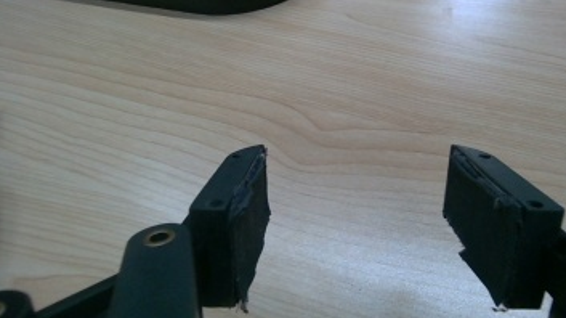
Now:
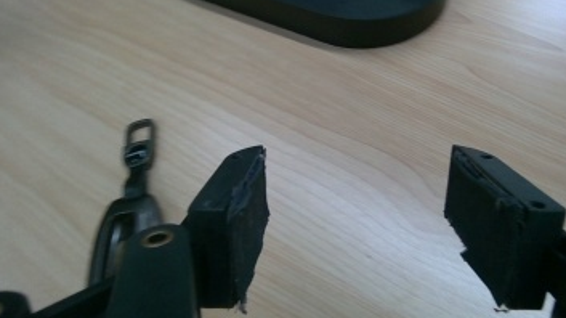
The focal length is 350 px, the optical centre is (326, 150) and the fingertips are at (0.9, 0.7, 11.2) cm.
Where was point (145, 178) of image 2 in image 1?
out of view
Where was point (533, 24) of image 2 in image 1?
out of view
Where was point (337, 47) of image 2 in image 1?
[212, 15]
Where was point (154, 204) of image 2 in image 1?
out of view
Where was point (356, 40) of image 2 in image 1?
[230, 4]
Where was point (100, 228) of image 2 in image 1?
out of view
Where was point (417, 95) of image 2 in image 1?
[297, 44]
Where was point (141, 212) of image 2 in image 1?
out of view
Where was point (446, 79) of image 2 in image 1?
[325, 27]
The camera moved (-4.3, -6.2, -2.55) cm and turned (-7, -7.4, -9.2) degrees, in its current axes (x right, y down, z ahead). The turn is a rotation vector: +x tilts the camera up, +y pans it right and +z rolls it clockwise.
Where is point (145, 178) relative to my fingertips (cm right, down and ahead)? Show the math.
In image 1: out of view, so can't triangulate
Estimated depth: about 23.0 cm
Right of the camera = (x - centre x) * depth / focal length = (145 - 326) * 23.0 / 350 = -11.9 cm
Down from the camera = (y - centre y) * depth / focal length = (178 - 150) * 23.0 / 350 = 1.8 cm
Offset = (right, down, depth) - fingertips = (-11.9, 1.8, 23.0) - (0.9, 0.7, 11.2) = (-12.8, 1.1, 11.8) cm
Between the fingers? no
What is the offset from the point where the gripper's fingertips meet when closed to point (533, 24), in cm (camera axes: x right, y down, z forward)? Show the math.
In image 1: out of view, so can't triangulate
Estimated depth: about 28.4 cm
Right of the camera: about 17.0 cm
Down from the camera: about -10.3 cm
Offset = (right, down, depth) - fingertips = (17.0, -10.3, 28.4) - (0.9, 0.7, 11.2) = (16.1, -11.0, 17.2) cm
Between the fingers? no
